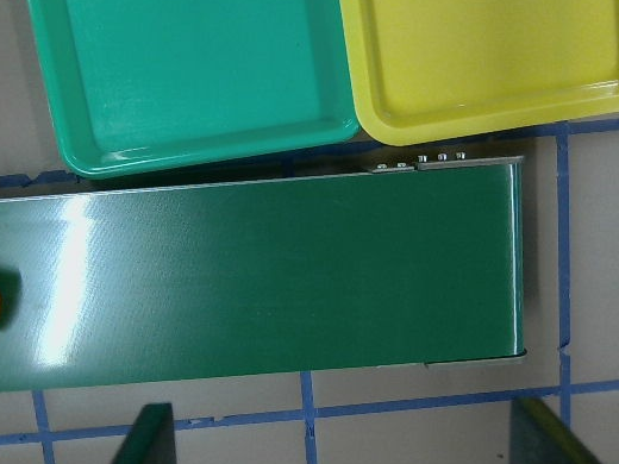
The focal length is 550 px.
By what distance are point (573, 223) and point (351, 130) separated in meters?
0.21

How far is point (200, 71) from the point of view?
17.88 inches

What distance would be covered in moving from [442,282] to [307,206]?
0.12 m

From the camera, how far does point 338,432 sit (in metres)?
0.52

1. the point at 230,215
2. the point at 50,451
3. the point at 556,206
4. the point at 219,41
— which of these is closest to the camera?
the point at 230,215

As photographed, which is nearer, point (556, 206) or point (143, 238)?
point (143, 238)

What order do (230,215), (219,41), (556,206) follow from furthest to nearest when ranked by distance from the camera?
(556,206) > (219,41) > (230,215)

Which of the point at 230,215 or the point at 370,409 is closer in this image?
the point at 230,215

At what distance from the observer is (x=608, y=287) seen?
1.640ft

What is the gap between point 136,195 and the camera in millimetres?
403

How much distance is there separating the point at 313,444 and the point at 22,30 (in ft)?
1.45

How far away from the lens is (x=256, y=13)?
1.465ft

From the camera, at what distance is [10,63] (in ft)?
1.48

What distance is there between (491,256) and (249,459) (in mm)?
292

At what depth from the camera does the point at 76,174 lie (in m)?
0.45

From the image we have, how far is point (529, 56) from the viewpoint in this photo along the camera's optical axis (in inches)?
18.06

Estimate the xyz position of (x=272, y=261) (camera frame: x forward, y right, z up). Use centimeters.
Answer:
(41.4, -2.8, -2.2)

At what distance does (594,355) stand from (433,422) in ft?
0.52

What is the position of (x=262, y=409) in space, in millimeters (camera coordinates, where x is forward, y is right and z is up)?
(513, -43, -163)

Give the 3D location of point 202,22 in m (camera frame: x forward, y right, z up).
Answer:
(0.447, -0.087, 0.172)

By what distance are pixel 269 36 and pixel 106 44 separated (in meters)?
0.14

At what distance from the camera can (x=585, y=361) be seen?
51.3cm

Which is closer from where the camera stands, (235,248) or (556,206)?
(235,248)
